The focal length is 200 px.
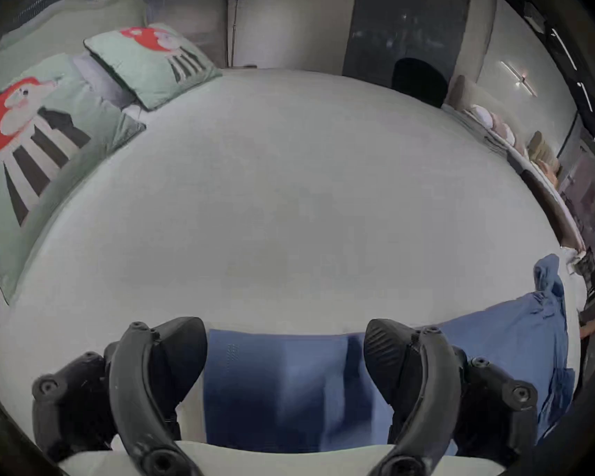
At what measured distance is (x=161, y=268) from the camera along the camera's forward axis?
0.139m

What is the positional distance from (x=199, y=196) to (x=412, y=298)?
22.8 cm

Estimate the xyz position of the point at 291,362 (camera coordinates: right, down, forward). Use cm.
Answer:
(-0.3, 7.9, 11.0)

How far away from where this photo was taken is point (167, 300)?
12.5cm

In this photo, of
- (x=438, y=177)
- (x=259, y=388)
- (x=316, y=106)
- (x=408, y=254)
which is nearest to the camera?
(x=259, y=388)

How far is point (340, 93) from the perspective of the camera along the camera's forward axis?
487 mm

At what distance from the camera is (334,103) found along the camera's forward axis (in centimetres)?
40.8

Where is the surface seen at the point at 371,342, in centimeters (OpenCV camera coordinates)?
(4.3, 6.1, 10.0)

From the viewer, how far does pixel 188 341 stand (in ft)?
0.269

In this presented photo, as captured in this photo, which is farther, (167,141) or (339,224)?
(167,141)

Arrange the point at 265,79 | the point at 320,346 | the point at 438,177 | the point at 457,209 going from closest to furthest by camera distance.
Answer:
1. the point at 320,346
2. the point at 457,209
3. the point at 438,177
4. the point at 265,79

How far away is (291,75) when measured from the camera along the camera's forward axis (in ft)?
1.975

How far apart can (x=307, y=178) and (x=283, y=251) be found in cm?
9.9

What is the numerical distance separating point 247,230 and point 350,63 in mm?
2592

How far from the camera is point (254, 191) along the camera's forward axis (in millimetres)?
198

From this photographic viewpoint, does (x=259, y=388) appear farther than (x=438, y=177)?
No

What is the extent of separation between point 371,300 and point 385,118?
0.446m

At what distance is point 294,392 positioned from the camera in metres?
0.099

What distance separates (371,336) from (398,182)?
21.1 cm

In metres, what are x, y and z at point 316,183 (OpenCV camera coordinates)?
(0.022, -0.061, 0.215)

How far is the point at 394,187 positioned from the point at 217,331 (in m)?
0.247

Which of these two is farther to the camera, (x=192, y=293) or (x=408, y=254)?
(x=408, y=254)

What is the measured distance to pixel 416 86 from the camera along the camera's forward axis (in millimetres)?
1100
